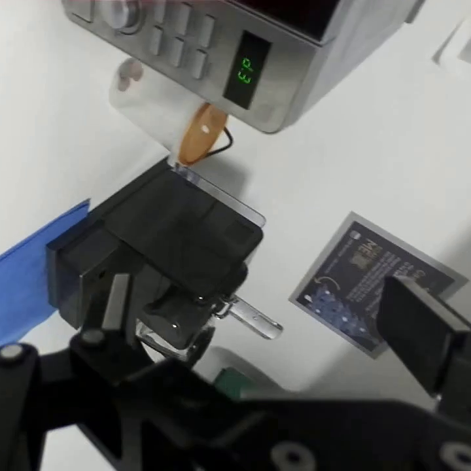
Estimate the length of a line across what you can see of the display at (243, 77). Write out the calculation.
Physical size ≈ 5.3 cm
Edge pixels: (235, 102), (258, 37)
Apparent size = √((258 − 235)² + (102 − 37)²) = 69 px
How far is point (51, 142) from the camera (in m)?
0.59
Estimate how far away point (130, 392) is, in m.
0.09
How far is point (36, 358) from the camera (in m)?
0.11
